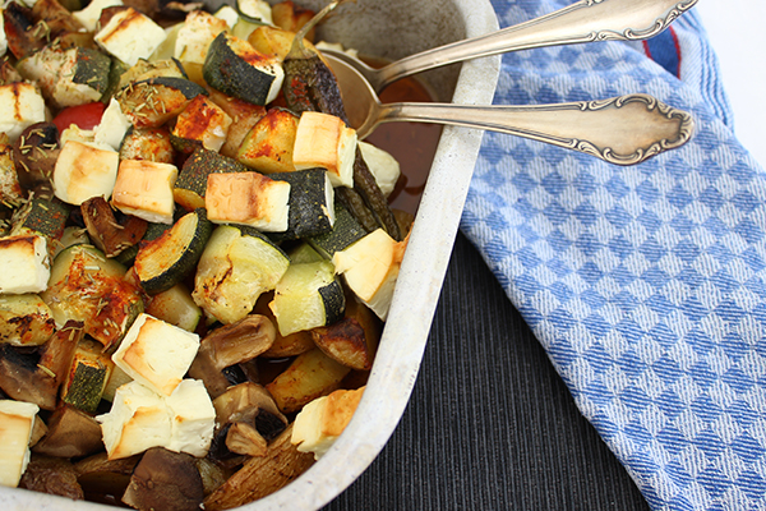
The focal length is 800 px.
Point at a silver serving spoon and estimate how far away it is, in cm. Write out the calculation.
Pixel: (535, 123)
Endpoints: (344, 100), (691, 136)
Size in pixels = √((691 - 344)² + (136 - 100)²) = 349 px
True size ≈ 13.7 cm
Distance from the camera = focal length · true size / size in pixels = 800 · 13.7 / 349 = 31.4 cm
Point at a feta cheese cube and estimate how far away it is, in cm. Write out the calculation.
Pixel: (158, 420)
Endpoints: (101, 426), (215, 414)
Size in pixels = √((215 - 101)² + (426 - 414)²) = 115 px
True size ≈ 4.2 cm
Distance from the camera = focal length · true size / size in pixels = 800 · 4.2 / 115 = 29.2 cm
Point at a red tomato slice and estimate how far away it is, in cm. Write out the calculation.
Pixel: (81, 116)
Endpoints: (54, 123), (105, 107)
Size in pixels = √((105 - 54)² + (123 - 107)²) = 53 px
True size ≈ 2.4 cm
Distance from the camera = focal length · true size / size in pixels = 800 · 2.4 / 53 = 36.2 cm
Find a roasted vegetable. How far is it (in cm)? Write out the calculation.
Pixel: (307, 381)
Endpoints: (275, 399), (337, 363)
Size in pixels = √((337 - 275)² + (399 - 363)²) = 72 px
True size ≈ 2.9 cm
Distance from the camera = focal length · true size / size in pixels = 800 · 2.9 / 72 = 32.2 cm
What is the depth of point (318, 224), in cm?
30.8
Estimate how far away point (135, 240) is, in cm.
32.7
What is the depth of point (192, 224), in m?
0.309
